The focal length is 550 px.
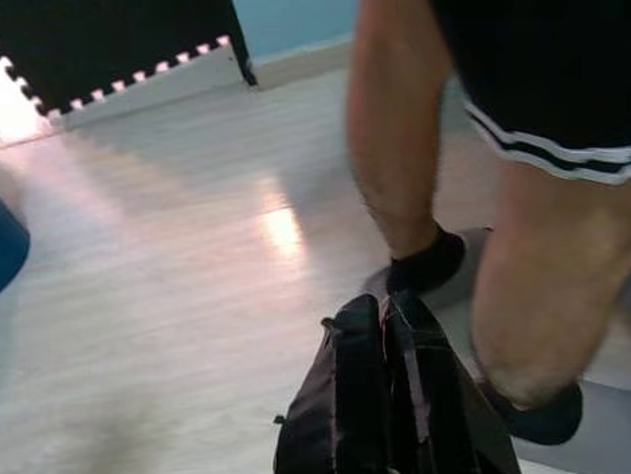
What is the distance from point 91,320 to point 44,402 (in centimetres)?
13.7

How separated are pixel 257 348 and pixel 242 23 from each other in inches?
23.40

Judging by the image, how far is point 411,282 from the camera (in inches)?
29.23

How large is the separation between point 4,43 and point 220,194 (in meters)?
0.50

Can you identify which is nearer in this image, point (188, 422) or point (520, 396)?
point (520, 396)

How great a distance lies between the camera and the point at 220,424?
75.5 centimetres

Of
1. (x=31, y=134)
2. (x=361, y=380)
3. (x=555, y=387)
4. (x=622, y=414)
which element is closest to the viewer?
(x=361, y=380)

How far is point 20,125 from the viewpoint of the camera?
121.6cm

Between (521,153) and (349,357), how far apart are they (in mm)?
235

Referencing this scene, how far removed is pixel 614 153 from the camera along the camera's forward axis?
23.6 cm

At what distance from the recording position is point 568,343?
428 millimetres

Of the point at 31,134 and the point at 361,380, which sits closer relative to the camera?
the point at 361,380

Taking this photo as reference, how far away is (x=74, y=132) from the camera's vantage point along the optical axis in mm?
1174

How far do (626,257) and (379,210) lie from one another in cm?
30.5

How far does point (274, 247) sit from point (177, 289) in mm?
168

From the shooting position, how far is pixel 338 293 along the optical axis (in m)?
0.83

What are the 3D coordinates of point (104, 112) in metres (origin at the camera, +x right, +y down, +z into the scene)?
(-0.444, -0.262, 1.191)

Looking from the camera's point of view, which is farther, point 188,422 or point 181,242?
point 181,242

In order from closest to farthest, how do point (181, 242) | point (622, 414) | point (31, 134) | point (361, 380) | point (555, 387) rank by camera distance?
point (361, 380), point (555, 387), point (622, 414), point (181, 242), point (31, 134)

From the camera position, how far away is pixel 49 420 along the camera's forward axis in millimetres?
821

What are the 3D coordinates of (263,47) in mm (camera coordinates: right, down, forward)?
(-97, -359, 1075)

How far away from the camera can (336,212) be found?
0.92 meters

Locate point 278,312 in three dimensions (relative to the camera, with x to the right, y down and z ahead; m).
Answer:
(-0.054, 0.114, 0.837)
